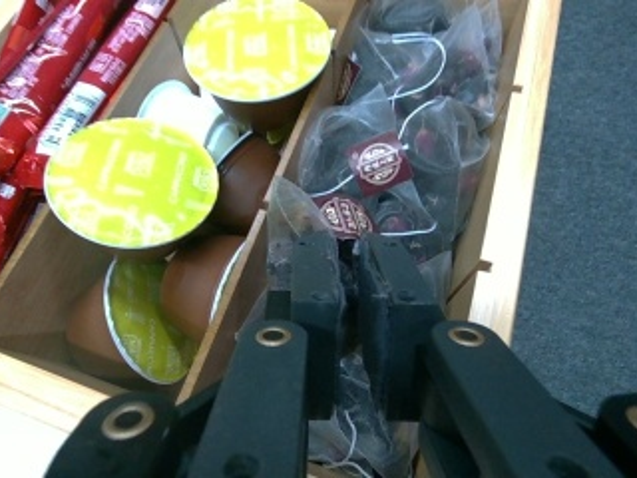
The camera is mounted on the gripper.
I want to know how far the point at (397, 341) is from the camera.
Options: 7.9 cm | 16.4 cm | 34.4 cm
=> 7.9 cm
I want to know how far the point at (456, 403) is from the camera.
Options: 9.1 cm | 6.2 cm | 13.4 cm
=> 6.2 cm
I want to know how far the point at (68, 279) is from the camera.
Options: 15.6 cm | 9.7 cm | 6.0 cm
=> 15.6 cm
